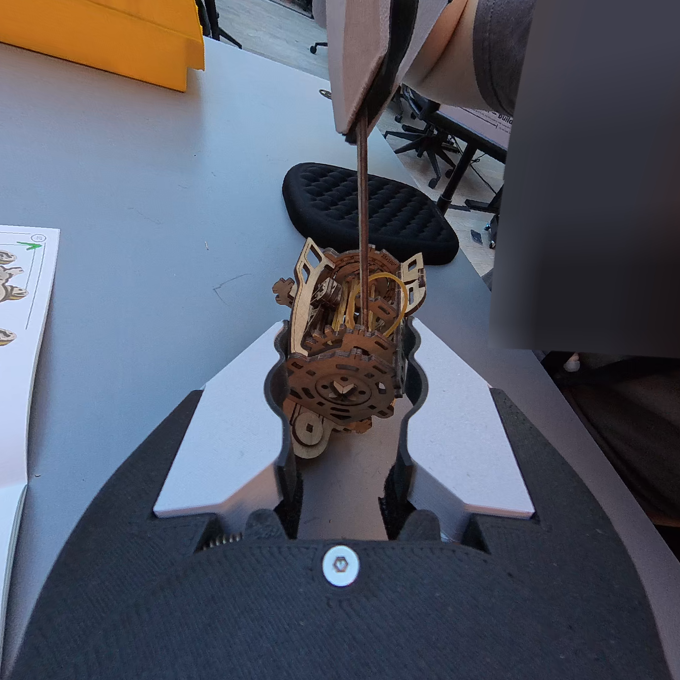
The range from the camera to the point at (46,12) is 0.29 m.
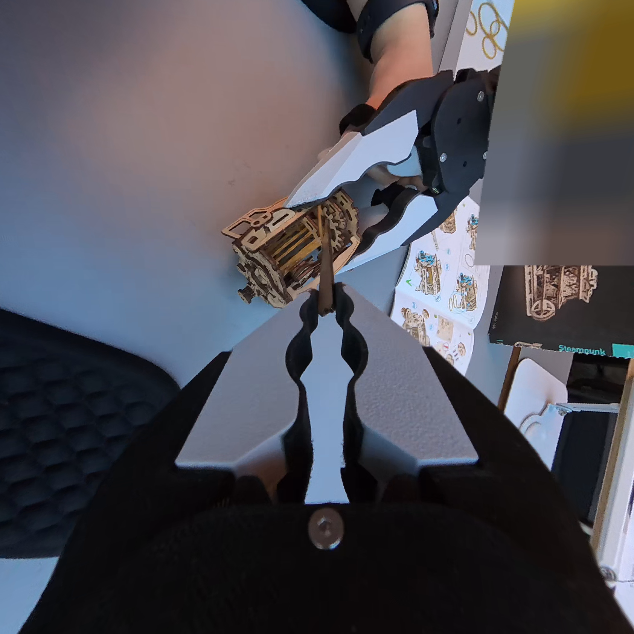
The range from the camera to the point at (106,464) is 0.20 m.
